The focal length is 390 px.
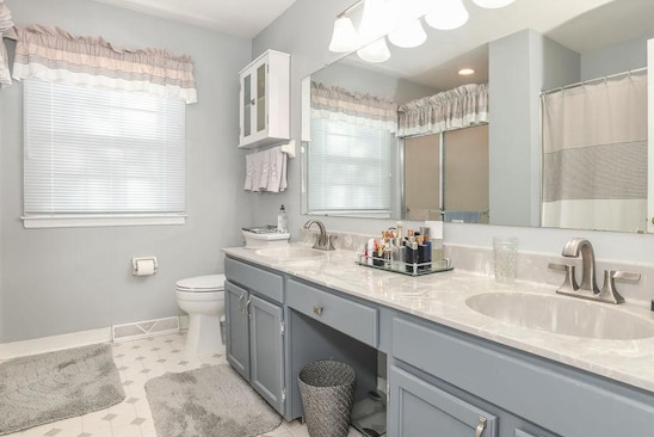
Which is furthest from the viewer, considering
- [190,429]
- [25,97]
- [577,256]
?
[25,97]

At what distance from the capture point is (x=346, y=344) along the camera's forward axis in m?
2.01

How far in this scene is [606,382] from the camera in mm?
725

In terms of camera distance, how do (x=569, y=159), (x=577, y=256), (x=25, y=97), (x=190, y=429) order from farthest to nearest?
(x=25, y=97), (x=190, y=429), (x=569, y=159), (x=577, y=256)

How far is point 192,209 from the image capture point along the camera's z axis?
322cm

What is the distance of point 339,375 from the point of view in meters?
1.89

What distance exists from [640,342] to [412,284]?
0.66 meters

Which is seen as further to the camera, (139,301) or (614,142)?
(139,301)

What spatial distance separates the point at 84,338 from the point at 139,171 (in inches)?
50.5

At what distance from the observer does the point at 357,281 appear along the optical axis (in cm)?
146

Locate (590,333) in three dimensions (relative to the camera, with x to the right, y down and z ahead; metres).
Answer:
(0.76, 0.33, 1.14)

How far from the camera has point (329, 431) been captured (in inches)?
67.8

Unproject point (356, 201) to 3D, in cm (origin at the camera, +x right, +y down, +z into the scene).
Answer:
(17, -10, 230)

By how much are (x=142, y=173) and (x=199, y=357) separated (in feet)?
4.75

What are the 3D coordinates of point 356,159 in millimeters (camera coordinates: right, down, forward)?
(170, -346, 2261)

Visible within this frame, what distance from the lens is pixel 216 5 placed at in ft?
9.34

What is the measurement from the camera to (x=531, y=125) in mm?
1377

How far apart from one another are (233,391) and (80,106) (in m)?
2.23

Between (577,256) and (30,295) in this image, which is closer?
(577,256)

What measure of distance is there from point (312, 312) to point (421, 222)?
2.24 feet

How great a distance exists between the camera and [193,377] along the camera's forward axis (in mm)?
2327

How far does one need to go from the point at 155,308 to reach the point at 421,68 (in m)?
2.63

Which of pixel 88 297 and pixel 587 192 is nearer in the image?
pixel 587 192
